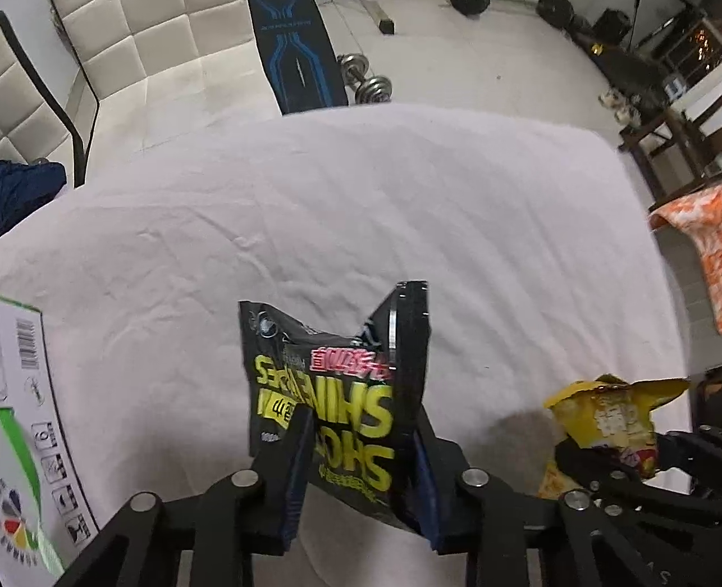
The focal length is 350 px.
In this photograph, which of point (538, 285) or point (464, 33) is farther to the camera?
point (464, 33)

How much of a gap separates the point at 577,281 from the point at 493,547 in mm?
256

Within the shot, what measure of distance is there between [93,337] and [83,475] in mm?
107

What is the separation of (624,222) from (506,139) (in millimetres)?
157

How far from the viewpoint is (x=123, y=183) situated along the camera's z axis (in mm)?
211

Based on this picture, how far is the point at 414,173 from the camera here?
24.3 centimetres

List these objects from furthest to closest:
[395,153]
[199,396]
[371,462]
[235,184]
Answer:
[395,153], [235,184], [199,396], [371,462]

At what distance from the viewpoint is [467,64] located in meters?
1.30

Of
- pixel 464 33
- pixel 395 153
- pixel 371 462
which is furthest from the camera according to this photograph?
pixel 464 33

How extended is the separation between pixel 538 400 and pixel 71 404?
0.35 metres

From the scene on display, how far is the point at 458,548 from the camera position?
61mm

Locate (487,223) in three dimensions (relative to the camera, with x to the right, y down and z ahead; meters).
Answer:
(0.095, -0.053, 0.244)

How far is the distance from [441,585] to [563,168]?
0.37m

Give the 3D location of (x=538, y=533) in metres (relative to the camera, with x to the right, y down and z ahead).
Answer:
(0.044, 0.057, 0.060)

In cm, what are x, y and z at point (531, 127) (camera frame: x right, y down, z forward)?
(16.7, -16.7, 28.2)

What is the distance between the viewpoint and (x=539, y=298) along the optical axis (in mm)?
237

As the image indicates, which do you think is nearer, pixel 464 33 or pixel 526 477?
pixel 526 477

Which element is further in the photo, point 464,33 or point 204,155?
point 464,33

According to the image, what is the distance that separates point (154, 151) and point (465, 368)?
0.934 feet

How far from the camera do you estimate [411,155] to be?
9.71 inches

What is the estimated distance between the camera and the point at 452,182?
247 mm

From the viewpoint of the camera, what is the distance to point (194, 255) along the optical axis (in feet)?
0.69

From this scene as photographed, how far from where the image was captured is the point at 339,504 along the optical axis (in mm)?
191
